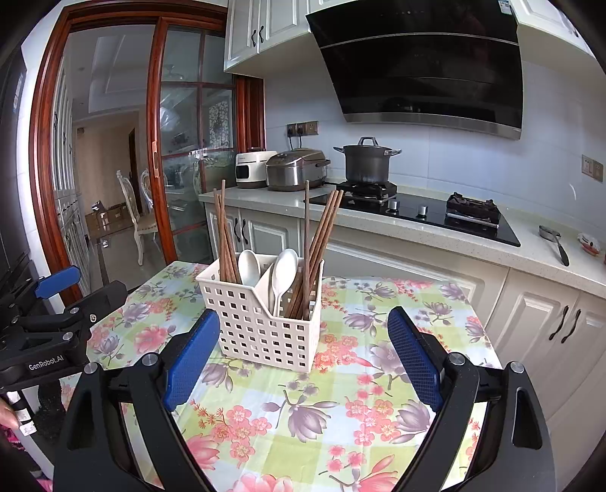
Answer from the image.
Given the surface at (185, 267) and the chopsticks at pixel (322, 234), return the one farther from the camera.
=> the surface at (185, 267)
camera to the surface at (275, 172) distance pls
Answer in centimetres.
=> 115.1 centimetres
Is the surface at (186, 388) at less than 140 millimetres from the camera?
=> yep
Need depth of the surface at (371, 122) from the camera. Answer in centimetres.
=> 103.6 centimetres
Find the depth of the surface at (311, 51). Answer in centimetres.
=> 95.2 centimetres
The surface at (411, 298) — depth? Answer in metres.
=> 0.465 metres
